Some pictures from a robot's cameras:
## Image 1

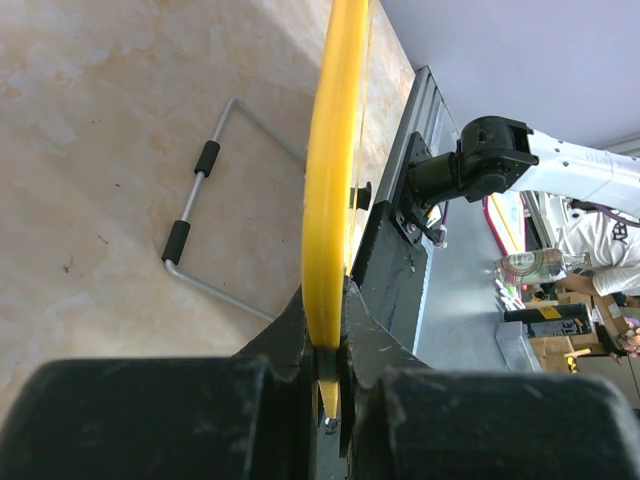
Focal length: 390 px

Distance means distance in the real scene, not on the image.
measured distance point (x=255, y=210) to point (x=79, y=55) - 14 centimetres.
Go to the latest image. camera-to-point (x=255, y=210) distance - 30 centimetres.
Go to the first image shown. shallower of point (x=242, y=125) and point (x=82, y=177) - Point (x=82, y=177).
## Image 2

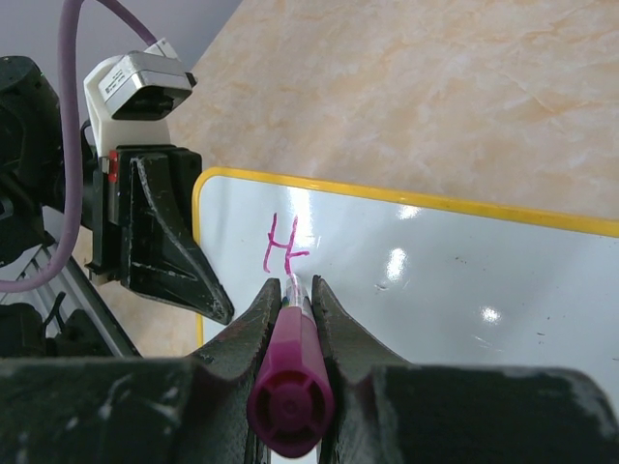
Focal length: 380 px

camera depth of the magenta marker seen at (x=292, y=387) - 8 centimetres.
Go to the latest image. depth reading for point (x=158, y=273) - 27 centimetres.
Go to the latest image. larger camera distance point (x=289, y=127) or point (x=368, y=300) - Point (x=289, y=127).
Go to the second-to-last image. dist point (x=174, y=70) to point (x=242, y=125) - 6 centimetres.
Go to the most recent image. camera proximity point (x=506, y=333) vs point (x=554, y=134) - Point (x=506, y=333).
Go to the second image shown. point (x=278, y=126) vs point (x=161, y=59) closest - Point (x=161, y=59).
